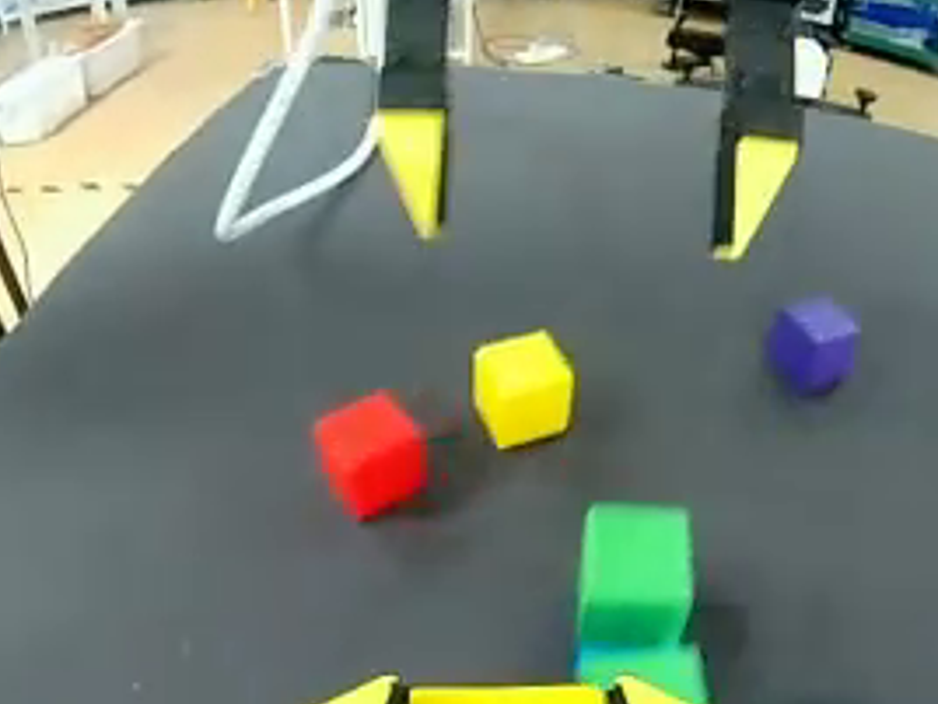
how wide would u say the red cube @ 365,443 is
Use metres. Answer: roughly 0.036 m
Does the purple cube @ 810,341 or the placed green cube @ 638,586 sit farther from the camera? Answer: the purple cube
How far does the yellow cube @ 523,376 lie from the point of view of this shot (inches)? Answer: roughly 11.5 in
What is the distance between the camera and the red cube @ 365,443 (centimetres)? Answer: roughly 26.5 cm
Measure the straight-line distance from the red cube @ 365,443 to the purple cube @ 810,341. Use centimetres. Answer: roughly 20.0 cm
